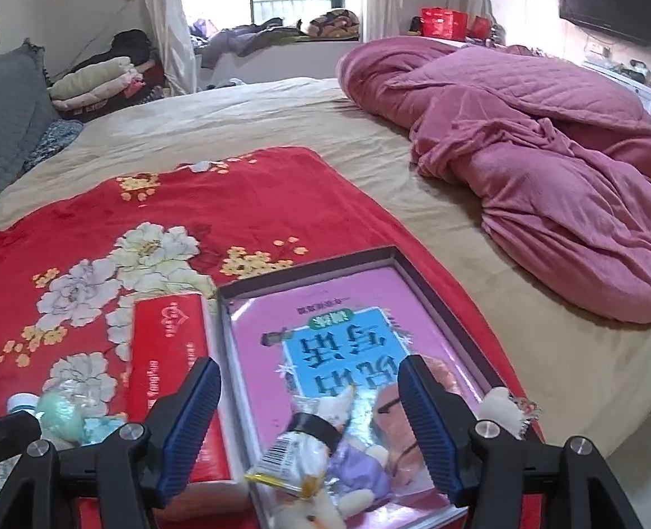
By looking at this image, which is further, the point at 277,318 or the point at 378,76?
the point at 378,76

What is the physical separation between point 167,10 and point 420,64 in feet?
6.577

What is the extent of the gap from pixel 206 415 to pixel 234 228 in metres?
0.445

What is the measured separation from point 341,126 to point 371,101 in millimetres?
132

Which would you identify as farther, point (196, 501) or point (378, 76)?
point (378, 76)

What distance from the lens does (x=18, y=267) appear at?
0.451 meters

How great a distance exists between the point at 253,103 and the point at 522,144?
41.98 inches

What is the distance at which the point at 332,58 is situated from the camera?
267.3 cm

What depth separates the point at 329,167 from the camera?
689mm

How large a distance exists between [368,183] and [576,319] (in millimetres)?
447

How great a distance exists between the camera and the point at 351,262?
41.7 centimetres

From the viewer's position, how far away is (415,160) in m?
0.702

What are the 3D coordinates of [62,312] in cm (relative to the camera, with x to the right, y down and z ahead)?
(-37.5, 6.7, 38.2)

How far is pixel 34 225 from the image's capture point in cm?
53.9

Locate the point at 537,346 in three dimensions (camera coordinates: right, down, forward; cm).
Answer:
(24.4, 9.2, 33.2)

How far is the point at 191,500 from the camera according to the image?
17.7cm

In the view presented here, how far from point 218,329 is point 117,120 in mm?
1475

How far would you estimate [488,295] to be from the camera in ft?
1.297

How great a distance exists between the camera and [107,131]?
1.140 metres

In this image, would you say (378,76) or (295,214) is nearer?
(295,214)

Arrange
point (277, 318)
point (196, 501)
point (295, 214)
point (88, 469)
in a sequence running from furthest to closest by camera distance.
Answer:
point (295, 214), point (277, 318), point (196, 501), point (88, 469)

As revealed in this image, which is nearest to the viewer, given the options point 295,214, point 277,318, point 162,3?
point 277,318

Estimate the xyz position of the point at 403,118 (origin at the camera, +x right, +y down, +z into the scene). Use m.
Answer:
(0.211, -0.391, 0.848)
